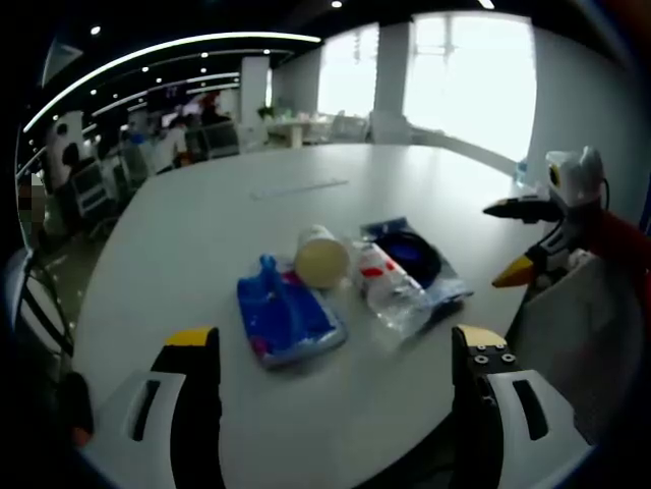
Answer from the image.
[INFO] distance camera to point <152, 243>: 33.8 cm
[INFO] lens-to-point <301, 71> distance: 399.5 cm
[INFO] farther from lens, point <194, 341> or point <357, 262>: Point <357, 262>
[INFO] deeper of point <319, 162> and point <246, 324>: Point <319, 162>
